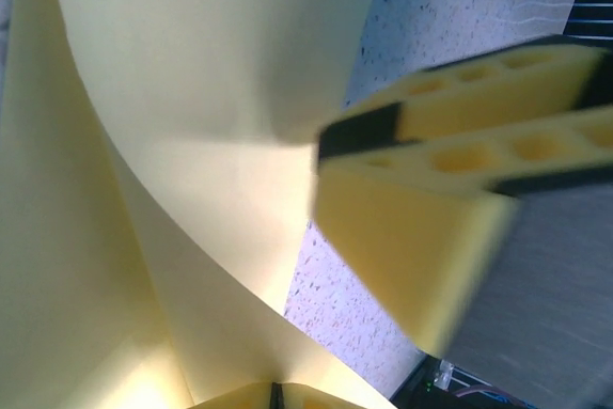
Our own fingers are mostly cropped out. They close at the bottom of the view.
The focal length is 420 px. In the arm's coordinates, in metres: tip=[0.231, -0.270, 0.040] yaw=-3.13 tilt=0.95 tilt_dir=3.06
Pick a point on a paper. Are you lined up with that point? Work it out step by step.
Paper: pixel (92, 350)
Spot straight below the gripper: (219, 369)
Offset right in the picture ~ -0.022 m
Offset up in the picture ~ 0.016 m
Picture right, in the arm's axes = (cos(yaw), sin(yaw)) = (cos(-3.13), sin(-3.13)) = (-1.000, -0.012)
Picture up, in the arm's axes = (-sin(yaw), cos(yaw)) = (0.012, -1.000)
Move = offset right * picture right + offset up * picture up = -0.022 * (-1.000, -0.012) + 0.016 * (0.012, -1.000) = (0.022, -0.016) m
Target = tip + move = (0.231, -0.270) + (0.022, -0.016) = (0.253, -0.286) m
Length of the move = sqrt(0.022**2 + (-0.016)**2) = 0.027 m
Lined up (within 0.02 m)? 0.027 >= 0.02, so no
